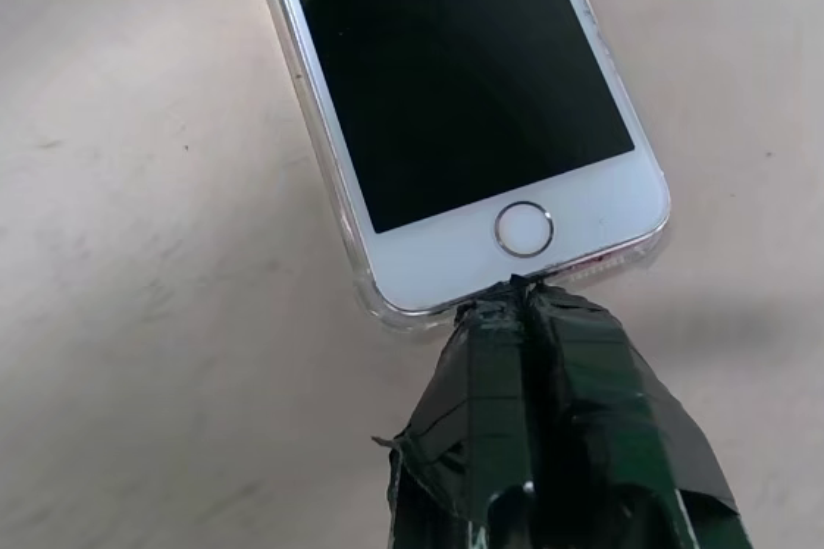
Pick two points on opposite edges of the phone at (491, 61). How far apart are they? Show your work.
True span ≈ 6.1 cm
Endpoints: (309, 124), (595, 26)
Span in the image = √((595 - 309)² + (124 - 26)²) = 302 px
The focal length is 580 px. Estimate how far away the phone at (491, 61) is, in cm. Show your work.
Distance = focal length × true span / span in the image = 580 × 6.1 / 302 = 11.7 cm
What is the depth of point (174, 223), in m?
0.109
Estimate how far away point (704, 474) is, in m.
0.060
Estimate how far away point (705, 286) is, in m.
0.115
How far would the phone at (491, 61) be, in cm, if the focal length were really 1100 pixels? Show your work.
Distance = focal length × true span / span in the image = 1100 × 6.1 / 302 = 22.2 cm
